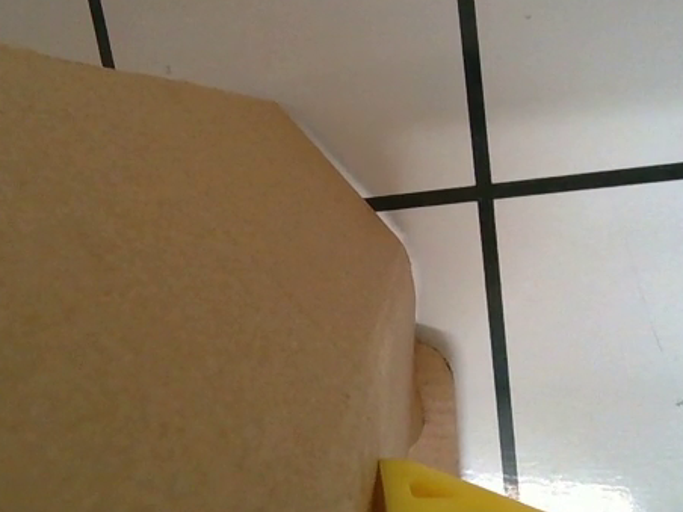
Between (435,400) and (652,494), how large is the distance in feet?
0.21

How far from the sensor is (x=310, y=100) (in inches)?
6.23

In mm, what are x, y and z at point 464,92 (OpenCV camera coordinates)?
(30, -40, 148)

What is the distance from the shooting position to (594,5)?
13.6 centimetres

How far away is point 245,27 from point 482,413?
12.2 centimetres

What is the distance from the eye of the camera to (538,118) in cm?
14.5

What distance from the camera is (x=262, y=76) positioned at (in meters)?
0.16

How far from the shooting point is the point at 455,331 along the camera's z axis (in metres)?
0.16

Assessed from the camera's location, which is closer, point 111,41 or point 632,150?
point 632,150

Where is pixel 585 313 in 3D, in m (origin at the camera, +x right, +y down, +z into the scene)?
(0.063, 0.015, 0.152)

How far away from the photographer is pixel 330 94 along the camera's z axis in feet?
0.51

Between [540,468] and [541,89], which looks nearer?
[541,89]

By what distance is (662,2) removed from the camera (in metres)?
0.13

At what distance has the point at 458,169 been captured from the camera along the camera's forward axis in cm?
15.2

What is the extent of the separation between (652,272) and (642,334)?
0.02m

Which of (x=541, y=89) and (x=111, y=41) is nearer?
(x=541, y=89)

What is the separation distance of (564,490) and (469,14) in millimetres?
129

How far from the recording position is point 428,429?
0.557 ft

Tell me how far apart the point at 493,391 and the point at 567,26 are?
0.310 ft

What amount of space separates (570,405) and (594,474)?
22 mm

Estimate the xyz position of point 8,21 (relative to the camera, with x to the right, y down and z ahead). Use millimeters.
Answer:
(-97, -68, 177)
